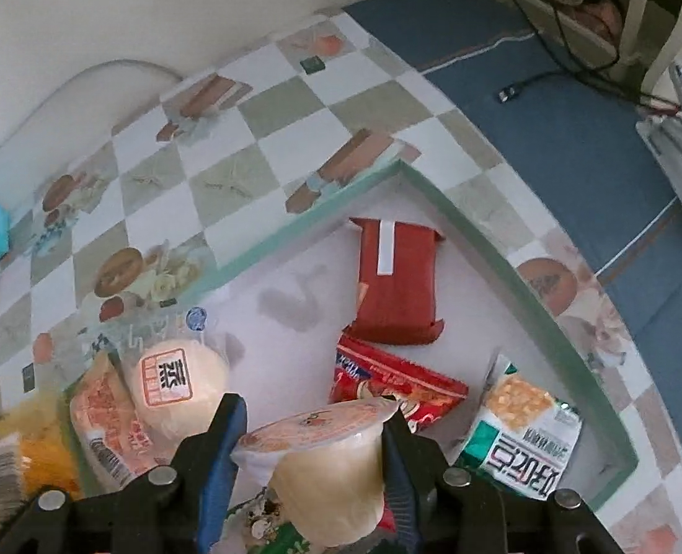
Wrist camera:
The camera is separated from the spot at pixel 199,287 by 8.7 inches.
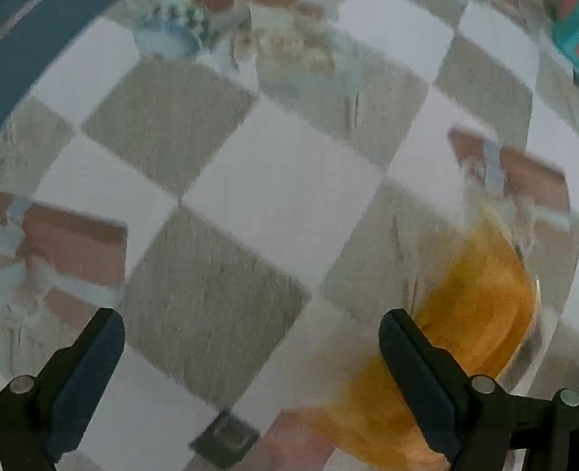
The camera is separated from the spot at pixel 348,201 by 5.8 inches.
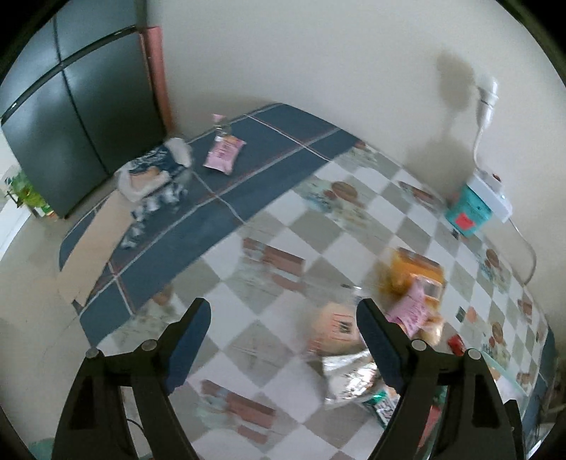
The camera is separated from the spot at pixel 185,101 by 36.5 inches.
